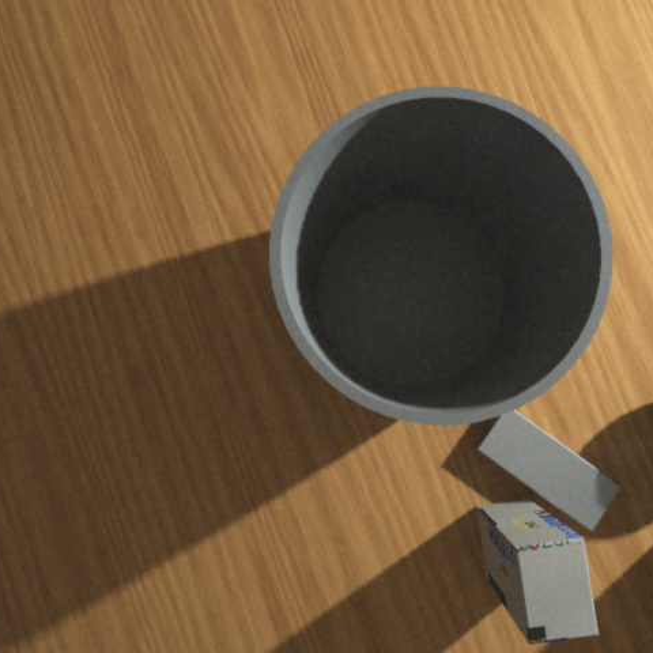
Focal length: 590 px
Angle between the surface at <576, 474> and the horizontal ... 0 deg
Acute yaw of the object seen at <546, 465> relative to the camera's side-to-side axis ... 36 deg
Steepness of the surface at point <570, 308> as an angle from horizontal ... 89 deg
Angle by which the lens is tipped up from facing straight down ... 5 deg
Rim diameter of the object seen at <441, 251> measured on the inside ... 12.6 cm
